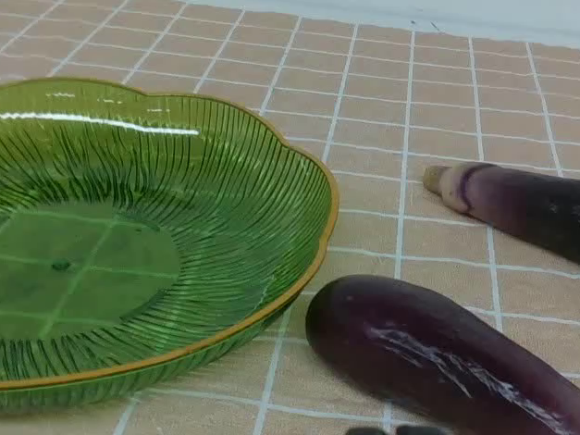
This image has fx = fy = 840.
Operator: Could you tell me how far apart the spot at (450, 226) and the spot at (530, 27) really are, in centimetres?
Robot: It's about 35.0 centimetres.
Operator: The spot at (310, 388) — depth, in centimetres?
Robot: It's roughly 33.1 centimetres from the lens.
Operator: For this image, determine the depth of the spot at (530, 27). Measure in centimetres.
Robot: I'd estimate 72.5 centimetres.
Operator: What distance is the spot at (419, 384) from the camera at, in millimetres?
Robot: It's roughly 303 millimetres from the lens.
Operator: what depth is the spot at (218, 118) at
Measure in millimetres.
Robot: Its depth is about 464 millimetres.
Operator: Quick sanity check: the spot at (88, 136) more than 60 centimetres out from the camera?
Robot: no
